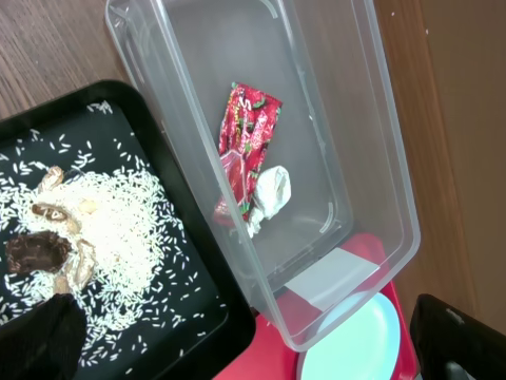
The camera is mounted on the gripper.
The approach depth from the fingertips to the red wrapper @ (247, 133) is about 0.250 m.
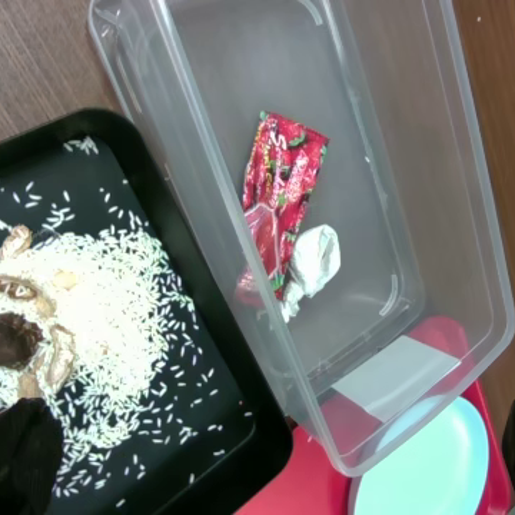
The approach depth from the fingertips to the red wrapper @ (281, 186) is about 0.248 m.
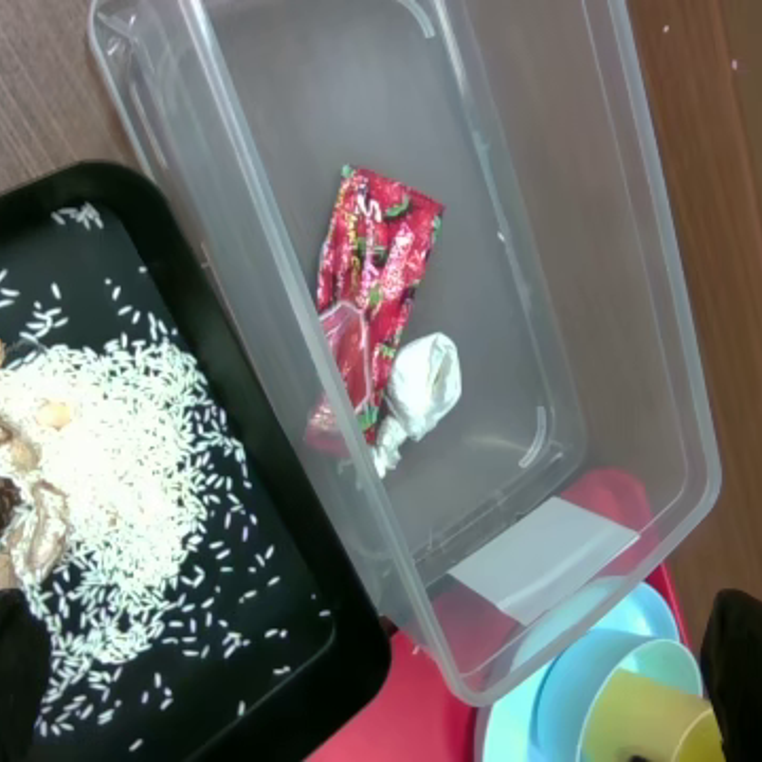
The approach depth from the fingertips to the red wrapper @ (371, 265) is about 0.257 m.
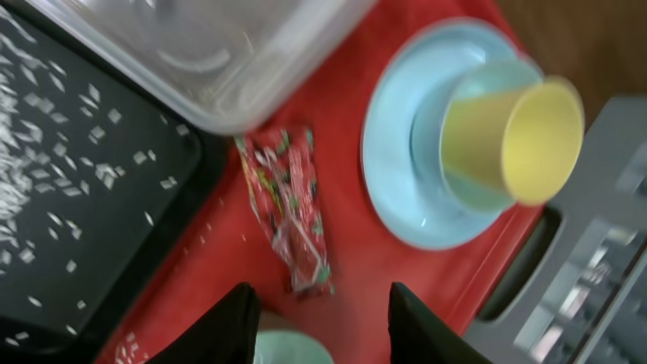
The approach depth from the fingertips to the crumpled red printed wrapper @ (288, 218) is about 0.128 m.
